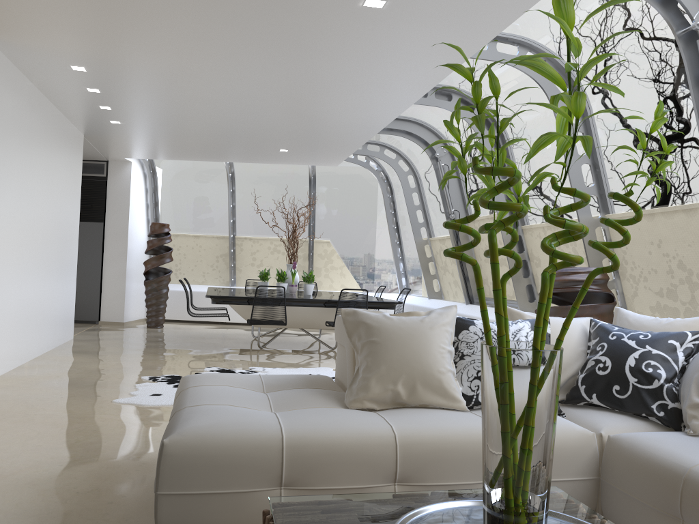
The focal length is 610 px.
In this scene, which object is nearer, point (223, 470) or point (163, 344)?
point (223, 470)

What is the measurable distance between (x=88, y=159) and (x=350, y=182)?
185 inches

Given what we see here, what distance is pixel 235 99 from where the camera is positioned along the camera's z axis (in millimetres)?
6458

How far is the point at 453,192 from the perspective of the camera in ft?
27.7

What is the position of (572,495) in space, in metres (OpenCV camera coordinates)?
(0.95, 1.00, 2.59)

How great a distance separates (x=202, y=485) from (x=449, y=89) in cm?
563

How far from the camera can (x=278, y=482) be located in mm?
2320

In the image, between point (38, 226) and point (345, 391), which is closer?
point (345, 391)

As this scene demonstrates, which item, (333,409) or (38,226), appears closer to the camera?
(333,409)

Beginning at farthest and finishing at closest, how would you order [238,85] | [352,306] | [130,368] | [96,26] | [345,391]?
1. [352,306]
2. [130,368]
3. [238,85]
4. [96,26]
5. [345,391]

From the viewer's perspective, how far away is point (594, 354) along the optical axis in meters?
3.06

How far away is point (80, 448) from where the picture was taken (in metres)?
3.57

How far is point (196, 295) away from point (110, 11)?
7780 millimetres

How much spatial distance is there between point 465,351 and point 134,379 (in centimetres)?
388

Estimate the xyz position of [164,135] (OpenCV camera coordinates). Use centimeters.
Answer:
(-258, -176, 842)

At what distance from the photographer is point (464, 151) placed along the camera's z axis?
1.69 metres

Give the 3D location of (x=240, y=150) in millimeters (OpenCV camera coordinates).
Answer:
(-1664, -1706, 9253)

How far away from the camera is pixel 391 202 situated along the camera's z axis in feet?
37.8

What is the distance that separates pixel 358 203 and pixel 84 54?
689cm

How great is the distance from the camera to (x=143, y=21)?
14.7 ft

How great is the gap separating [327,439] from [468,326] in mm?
1058

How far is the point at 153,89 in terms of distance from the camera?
6237 mm

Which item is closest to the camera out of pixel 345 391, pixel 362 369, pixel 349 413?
pixel 349 413
